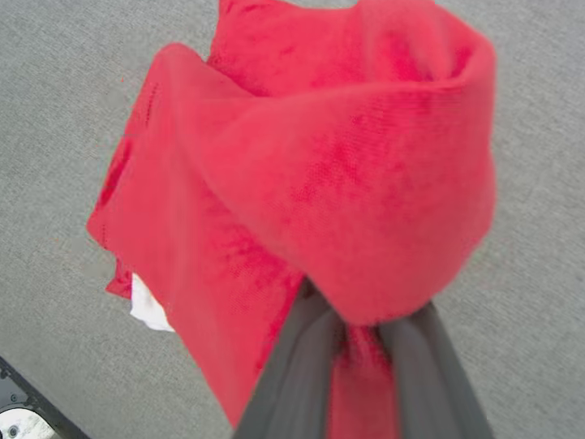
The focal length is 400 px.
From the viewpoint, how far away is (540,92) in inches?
8.54

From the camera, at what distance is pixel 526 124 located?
214 millimetres

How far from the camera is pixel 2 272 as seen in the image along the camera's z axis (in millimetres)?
275

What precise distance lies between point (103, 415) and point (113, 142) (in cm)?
16.4

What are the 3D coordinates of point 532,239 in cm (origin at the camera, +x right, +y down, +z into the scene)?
(13.2, 1.1, 20.2)

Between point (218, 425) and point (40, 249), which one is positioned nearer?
point (218, 425)

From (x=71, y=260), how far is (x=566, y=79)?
12.61 inches

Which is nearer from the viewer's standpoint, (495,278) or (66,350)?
(495,278)

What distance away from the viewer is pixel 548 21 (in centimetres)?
22.7

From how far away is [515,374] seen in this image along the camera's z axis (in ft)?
0.638

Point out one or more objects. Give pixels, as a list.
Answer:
- red cloth [341,170]

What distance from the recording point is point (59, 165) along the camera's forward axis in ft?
0.885

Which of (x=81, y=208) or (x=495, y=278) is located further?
(x=81, y=208)

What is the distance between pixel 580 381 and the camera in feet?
0.614

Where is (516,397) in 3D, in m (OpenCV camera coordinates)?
(0.117, 0.094, 0.193)

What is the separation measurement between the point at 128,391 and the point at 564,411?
0.796ft

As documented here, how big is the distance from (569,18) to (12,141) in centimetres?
36.9

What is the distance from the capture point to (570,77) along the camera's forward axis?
0.216 m
